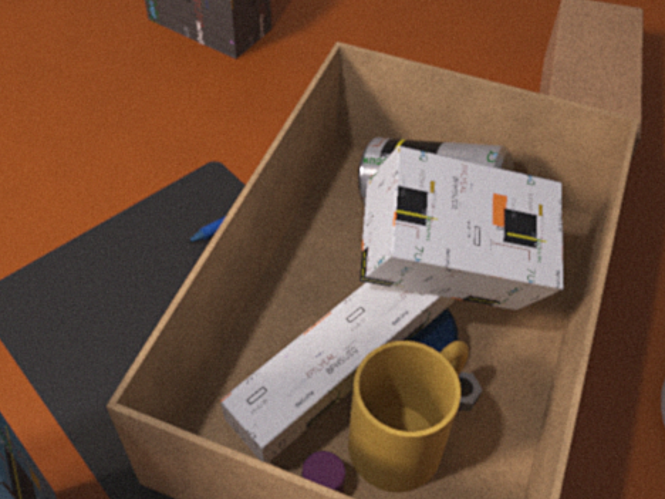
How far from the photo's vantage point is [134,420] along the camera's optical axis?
457 millimetres

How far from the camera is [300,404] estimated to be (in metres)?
0.517

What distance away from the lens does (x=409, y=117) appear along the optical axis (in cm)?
70.8

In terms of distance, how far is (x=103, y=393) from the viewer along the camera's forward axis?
1.955ft

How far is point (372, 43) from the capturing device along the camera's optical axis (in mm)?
873

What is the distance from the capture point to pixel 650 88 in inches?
32.85

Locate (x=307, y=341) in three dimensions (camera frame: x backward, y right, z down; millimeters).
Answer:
(-542, -18, 65)

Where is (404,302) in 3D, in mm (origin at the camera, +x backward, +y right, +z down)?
(-561, 52, 38)

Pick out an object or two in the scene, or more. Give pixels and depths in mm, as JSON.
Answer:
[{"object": "box", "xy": [323, 366], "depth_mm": 533}, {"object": "mug", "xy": [407, 404], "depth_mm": 583}]

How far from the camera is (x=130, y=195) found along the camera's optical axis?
722mm

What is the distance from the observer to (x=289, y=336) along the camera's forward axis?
62.8 centimetres
